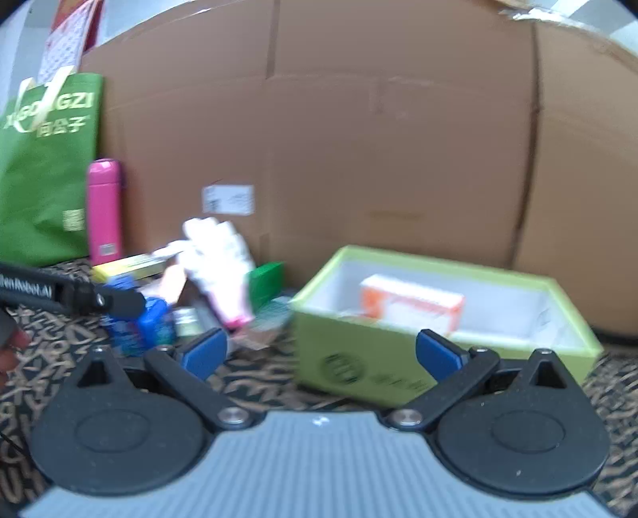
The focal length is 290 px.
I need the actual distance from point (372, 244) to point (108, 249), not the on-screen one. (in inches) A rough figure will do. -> 19
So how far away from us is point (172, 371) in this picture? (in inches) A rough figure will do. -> 3
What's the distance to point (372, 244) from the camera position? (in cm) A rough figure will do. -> 36
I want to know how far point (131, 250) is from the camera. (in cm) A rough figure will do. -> 51
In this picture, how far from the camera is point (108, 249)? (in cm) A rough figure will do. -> 44
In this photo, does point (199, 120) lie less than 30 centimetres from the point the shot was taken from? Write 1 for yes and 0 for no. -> 0
